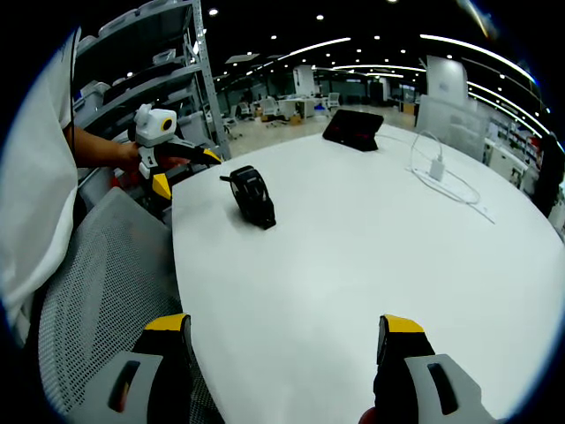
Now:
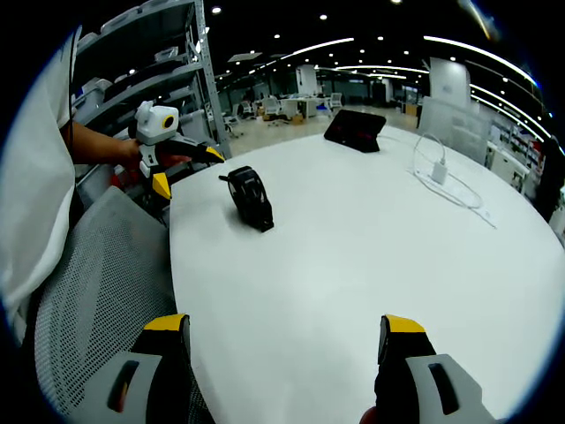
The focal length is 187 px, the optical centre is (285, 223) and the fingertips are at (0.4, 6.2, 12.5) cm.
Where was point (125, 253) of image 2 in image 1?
[128, 254]
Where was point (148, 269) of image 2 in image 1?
[151, 270]
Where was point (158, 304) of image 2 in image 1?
[161, 304]
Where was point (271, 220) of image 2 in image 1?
[273, 218]
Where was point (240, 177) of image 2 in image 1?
[242, 176]
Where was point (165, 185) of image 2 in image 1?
[166, 186]
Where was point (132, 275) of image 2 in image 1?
[135, 275]
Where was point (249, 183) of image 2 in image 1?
[251, 182]
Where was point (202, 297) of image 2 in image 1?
[202, 297]
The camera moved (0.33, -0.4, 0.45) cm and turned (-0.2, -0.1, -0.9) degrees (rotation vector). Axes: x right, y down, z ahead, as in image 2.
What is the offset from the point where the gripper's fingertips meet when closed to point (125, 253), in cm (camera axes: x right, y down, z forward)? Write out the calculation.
Same point in image 1: (128, 254)
Lens distortion: too large to triangulate
Depth: about 20.2 cm
Right of the camera: about -23.9 cm
Down from the camera: about 4.4 cm
From the fingertips = (right, down, depth) - fingertips = (-23.9, 4.4, 20.2) - (0.4, 6.2, 12.5) = (-24.3, -1.8, 7.7) cm
Would the fingertips close on that exact spot? no
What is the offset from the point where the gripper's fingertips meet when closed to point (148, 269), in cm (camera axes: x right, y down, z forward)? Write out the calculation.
Same point in image 1: (151, 270)
Lens distortion: too large to triangulate
Depth: about 23.5 cm
Right of the camera: about -21.8 cm
Down from the camera: about 7.3 cm
From the fingertips = (right, down, depth) - fingertips = (-21.8, 7.3, 23.5) - (0.4, 6.2, 12.5) = (-22.2, 1.1, 11.0) cm
Would the fingertips close on that exact spot? no
